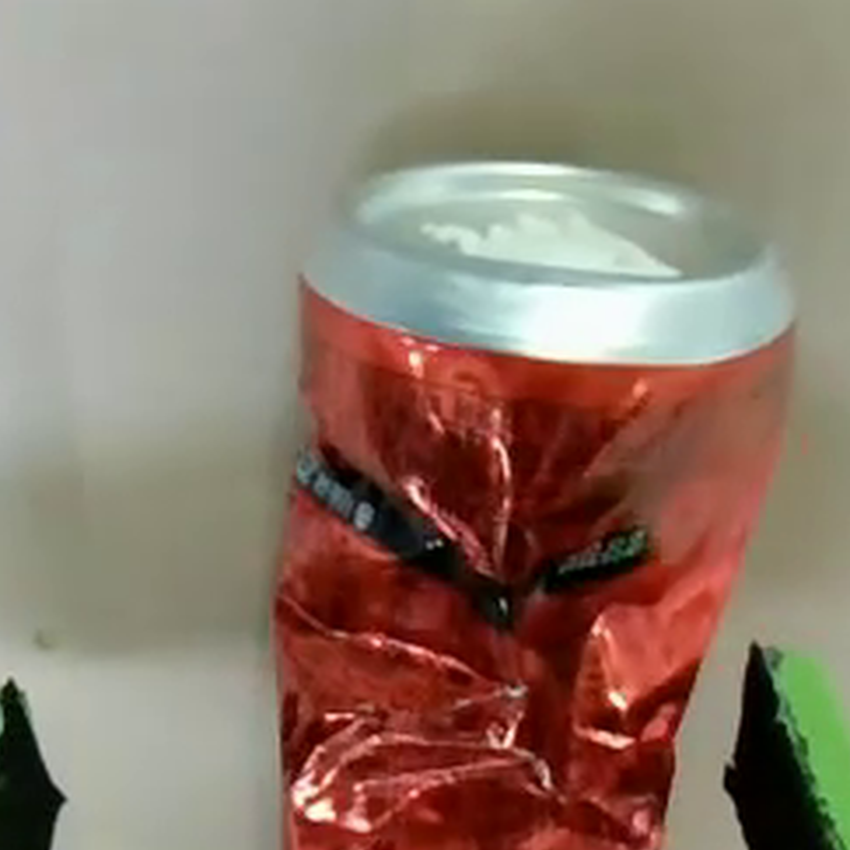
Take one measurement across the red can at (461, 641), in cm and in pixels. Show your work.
Physical size ≈ 4.6 cm
Opposite edges: (276, 624), (697, 664)
Apparent size = √((697 − 276)² + (664 − 624)²) = 423 px
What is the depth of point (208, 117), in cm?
15.1
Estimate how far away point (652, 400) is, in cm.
11.6
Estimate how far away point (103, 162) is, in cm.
15.3
